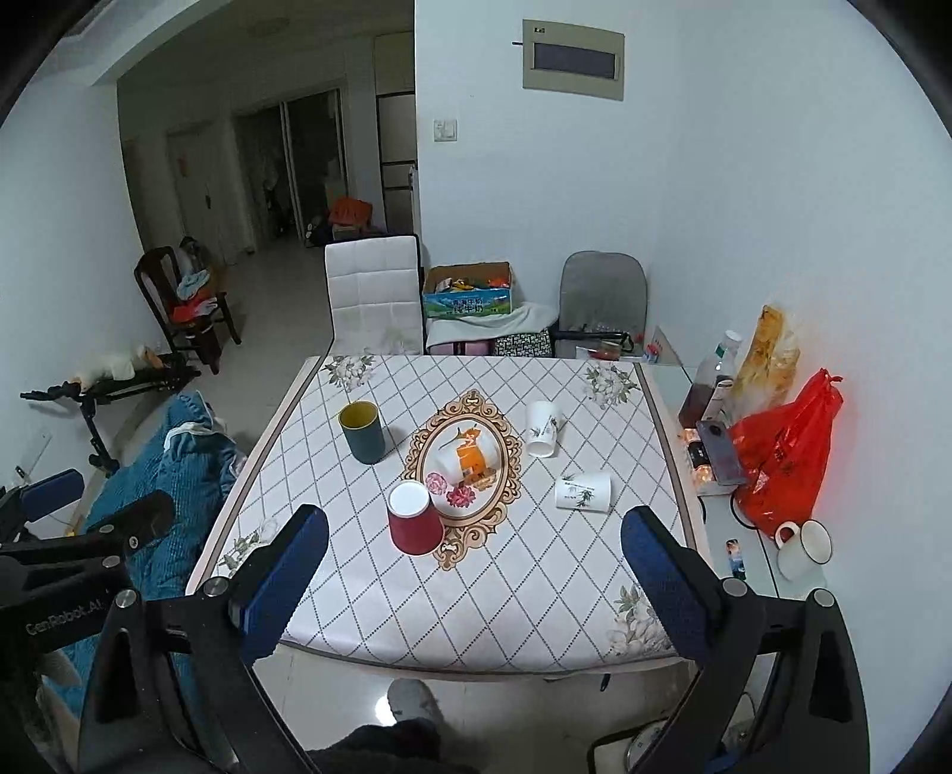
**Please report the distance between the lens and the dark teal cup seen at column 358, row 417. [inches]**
It's 25.5 inches away.

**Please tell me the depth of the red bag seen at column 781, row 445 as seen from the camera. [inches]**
I'd say 19.1 inches.

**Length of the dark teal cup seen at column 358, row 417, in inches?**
Maybe 4.7 inches.

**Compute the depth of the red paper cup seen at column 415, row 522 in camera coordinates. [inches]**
The red paper cup seen at column 415, row 522 sits about 19.2 inches away.

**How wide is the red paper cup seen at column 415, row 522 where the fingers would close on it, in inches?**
Probably around 2.8 inches.

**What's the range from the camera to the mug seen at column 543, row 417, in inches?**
I'd say 26.6 inches.

